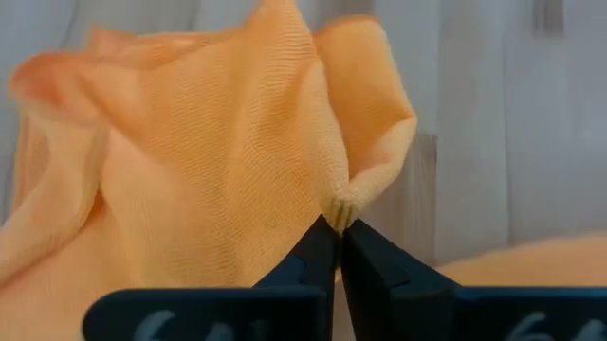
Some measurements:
Pixel 163,293 has a depth from the camera of 3 cm.
distance from pixel 193,247 to pixel 307,104 is roughly 9 cm
Looking through the camera, pixel 96,119 is about 15 cm away.
The distance from the camera to pixel 157,194 comes out to 15 cm.
Checking pixel 307,104 against pixel 346,310, the one with less depth is pixel 307,104.
The depth at pixel 233,119 is 16 cm.
Going straight from pixel 96,119 to pixel 346,310 covers 16 cm.
